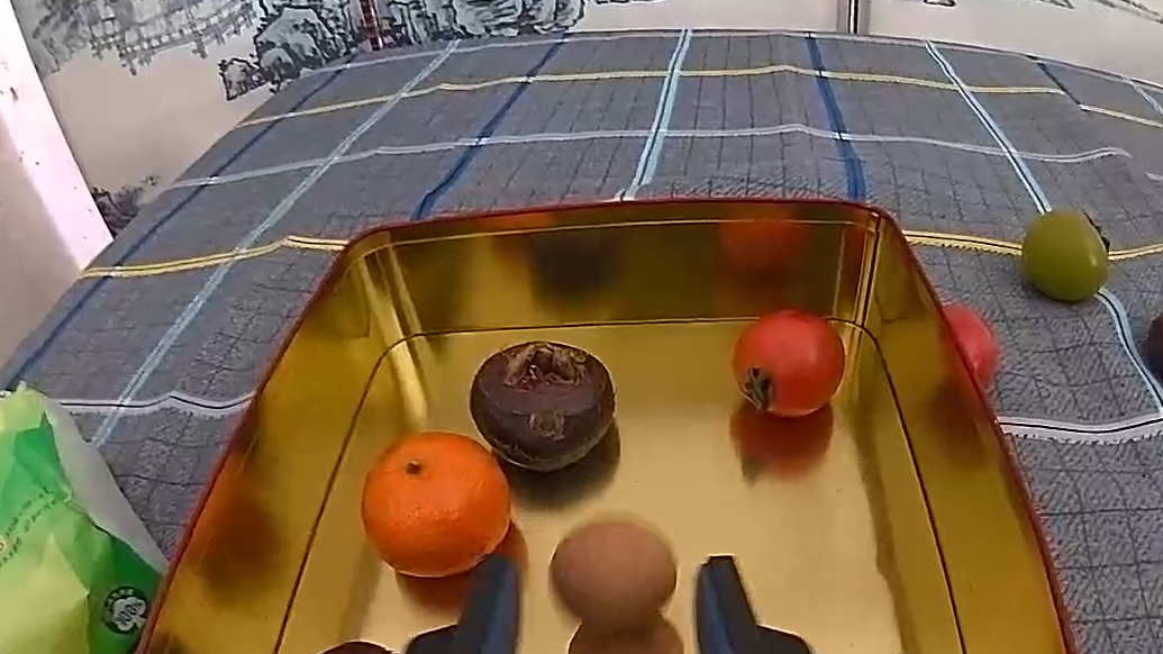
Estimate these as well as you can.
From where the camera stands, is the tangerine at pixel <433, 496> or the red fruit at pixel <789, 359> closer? tangerine
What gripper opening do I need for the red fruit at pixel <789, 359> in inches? 1.3
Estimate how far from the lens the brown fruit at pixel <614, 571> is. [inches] 5.7
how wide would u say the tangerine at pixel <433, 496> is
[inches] 1.5
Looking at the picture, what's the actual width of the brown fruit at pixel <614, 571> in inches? 1.0
